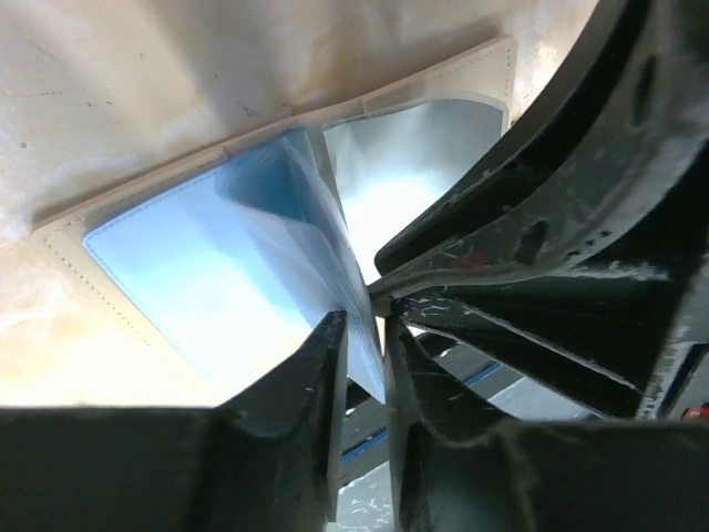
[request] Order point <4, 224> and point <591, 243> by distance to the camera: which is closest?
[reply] The closer one is point <591, 243>.
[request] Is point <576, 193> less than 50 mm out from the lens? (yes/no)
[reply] no
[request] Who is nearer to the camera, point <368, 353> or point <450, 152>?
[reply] It's point <368, 353>.
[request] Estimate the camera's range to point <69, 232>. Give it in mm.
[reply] 139 mm, roughly.
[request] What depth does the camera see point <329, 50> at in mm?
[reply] I'd say 135 mm.
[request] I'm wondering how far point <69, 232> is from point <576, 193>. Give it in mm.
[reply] Looks like 135 mm.
